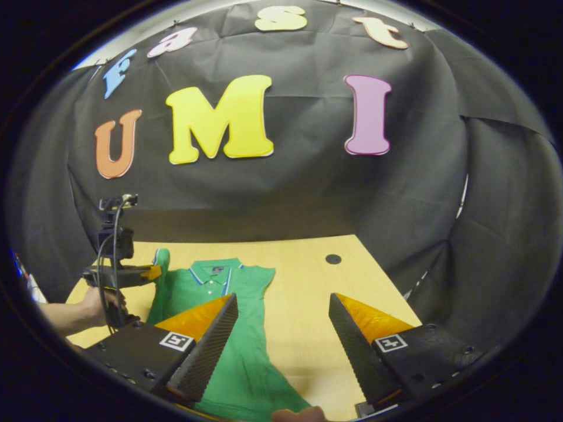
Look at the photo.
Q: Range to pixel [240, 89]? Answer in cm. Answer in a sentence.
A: From the viewpoint of this photo, pixel [240, 89] is 43.9 cm away.
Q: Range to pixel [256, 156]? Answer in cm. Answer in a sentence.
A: From the viewpoint of this photo, pixel [256, 156] is 53.3 cm away.
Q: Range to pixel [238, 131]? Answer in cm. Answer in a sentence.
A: From the viewpoint of this photo, pixel [238, 131] is 49.7 cm away.
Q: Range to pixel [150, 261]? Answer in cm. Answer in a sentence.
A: From the viewpoint of this photo, pixel [150, 261] is 54.4 cm away.
